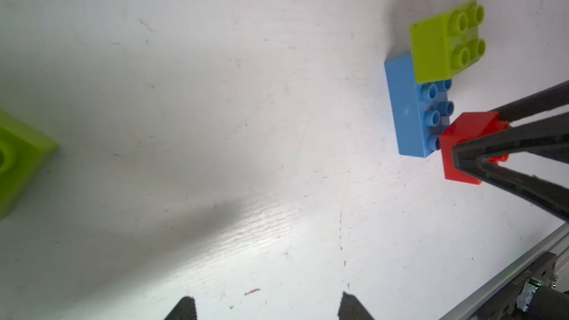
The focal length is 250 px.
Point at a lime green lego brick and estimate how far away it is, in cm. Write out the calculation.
Pixel: (448, 46)
Endpoints: (437, 15), (460, 71)
Size in pixels = sqrt((460 - 437)**2 + (71 - 15)**2) = 61 px
True size ~ 3.1 cm
Depth = focal length * true size / size in pixels = 250 * 3.1 / 61 = 12.7 cm
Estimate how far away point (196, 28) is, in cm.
10.7
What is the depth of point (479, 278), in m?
0.269
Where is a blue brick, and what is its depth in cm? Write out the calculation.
Pixel: (421, 107)
Endpoints: (392, 109), (447, 99)
Size in pixels = sqrt((447 - 392)**2 + (109 - 99)**2) = 56 px
True size ~ 3.5 cm
Depth = focal length * true size / size in pixels = 250 * 3.5 / 56 = 15.6 cm
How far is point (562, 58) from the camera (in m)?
0.272
